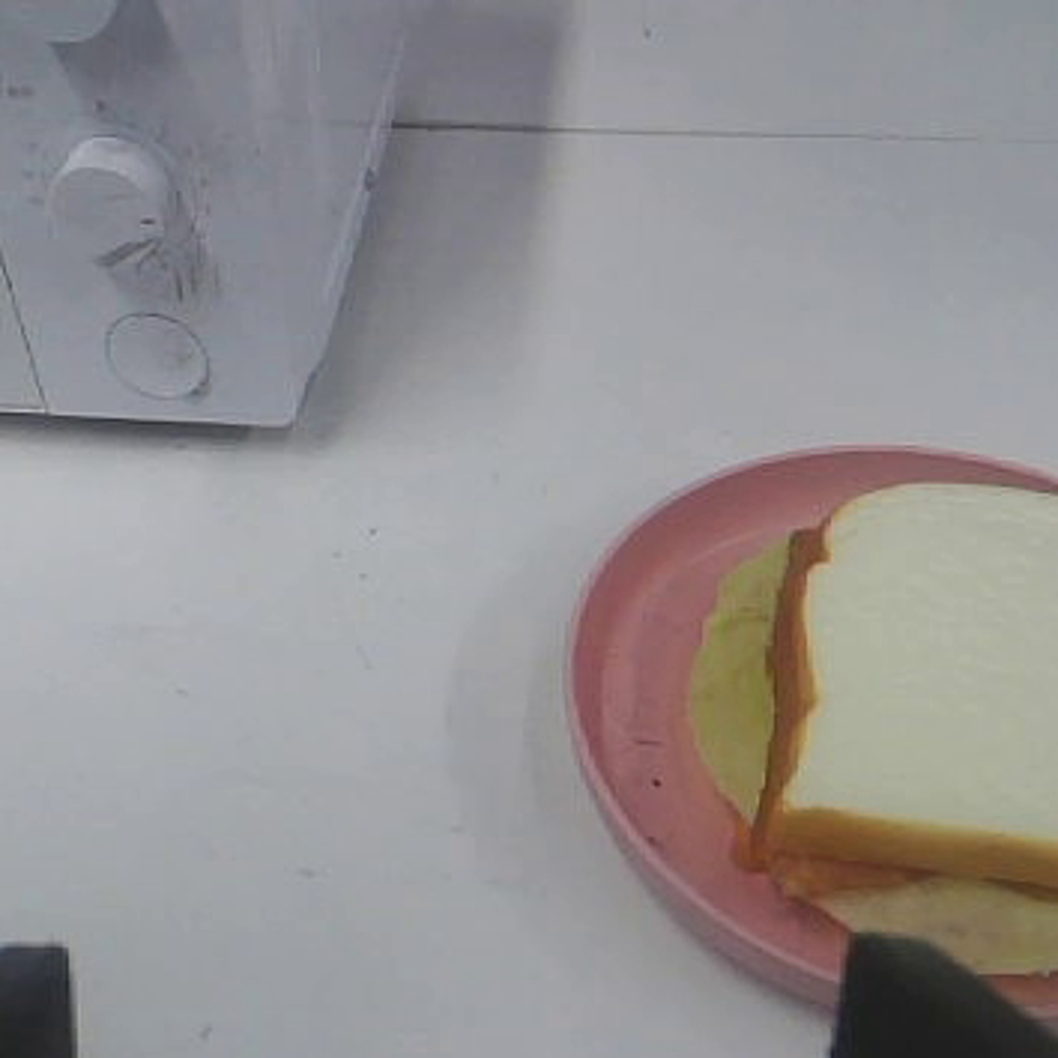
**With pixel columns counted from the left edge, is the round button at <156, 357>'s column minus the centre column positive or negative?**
negative

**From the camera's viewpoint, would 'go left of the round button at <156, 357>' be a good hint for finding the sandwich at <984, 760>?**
no

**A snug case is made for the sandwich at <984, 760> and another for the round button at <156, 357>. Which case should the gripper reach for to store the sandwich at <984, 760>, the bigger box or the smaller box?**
the bigger box

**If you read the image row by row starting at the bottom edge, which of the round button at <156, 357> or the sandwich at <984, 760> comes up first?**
the sandwich

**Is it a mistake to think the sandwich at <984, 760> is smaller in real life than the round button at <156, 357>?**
yes

